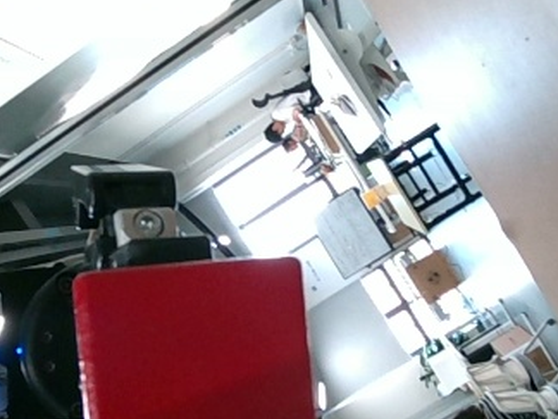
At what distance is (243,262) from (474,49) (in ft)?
2.533

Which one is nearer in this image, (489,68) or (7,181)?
(489,68)

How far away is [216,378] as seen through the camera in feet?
0.625

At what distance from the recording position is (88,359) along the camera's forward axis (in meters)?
0.183

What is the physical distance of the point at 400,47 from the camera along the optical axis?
127.0 centimetres

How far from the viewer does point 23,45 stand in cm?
263.9

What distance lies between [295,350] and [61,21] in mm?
2693

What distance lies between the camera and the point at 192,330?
0.626 ft

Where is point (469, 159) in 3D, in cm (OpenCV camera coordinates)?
(35.5, -9.1, 125.3)

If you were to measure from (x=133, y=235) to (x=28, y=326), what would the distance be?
0.257ft

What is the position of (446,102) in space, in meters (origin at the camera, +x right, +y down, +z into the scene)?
(0.290, -0.182, 1.172)

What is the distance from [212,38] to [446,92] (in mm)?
487

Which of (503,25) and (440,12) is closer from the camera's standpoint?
(503,25)

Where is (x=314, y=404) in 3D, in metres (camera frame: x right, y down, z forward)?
(0.011, 0.059, 0.196)

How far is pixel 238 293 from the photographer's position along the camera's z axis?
0.195 metres

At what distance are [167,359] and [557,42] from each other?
586 millimetres

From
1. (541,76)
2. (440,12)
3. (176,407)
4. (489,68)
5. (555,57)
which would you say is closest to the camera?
(176,407)

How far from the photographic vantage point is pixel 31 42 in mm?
2658

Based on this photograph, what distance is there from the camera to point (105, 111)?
1393mm

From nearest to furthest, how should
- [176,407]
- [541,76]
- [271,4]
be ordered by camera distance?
[176,407] → [541,76] → [271,4]

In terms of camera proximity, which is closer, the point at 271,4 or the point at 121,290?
the point at 121,290

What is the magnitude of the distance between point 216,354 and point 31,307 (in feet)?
0.469

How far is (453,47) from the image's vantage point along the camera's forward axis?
0.962m
